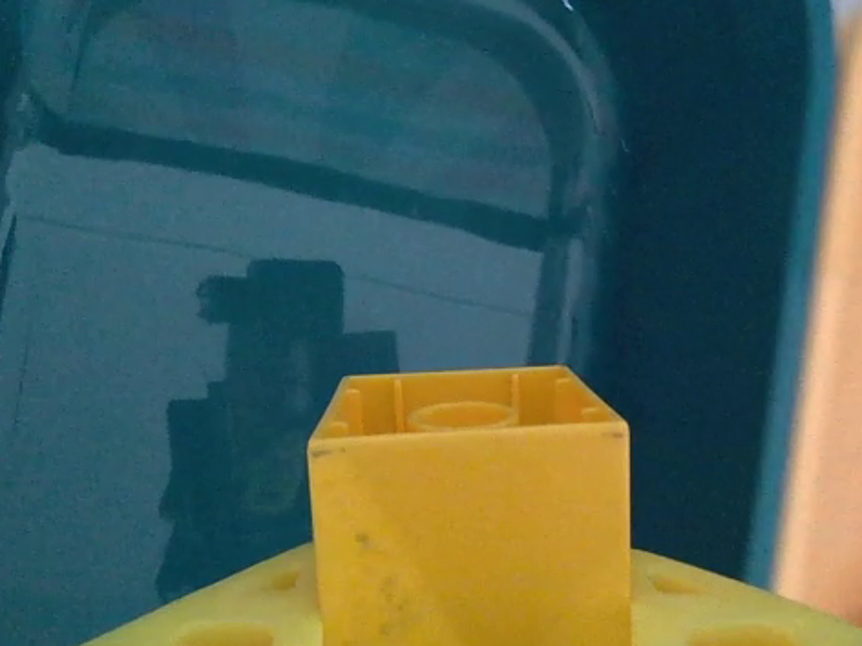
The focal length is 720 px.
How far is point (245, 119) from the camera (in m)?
0.159
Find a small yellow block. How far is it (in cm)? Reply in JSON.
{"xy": [470, 493], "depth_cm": 6.7}
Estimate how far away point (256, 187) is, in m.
0.161
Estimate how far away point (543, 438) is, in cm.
6.7
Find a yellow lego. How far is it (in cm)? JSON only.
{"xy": [470, 608], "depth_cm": 6.7}
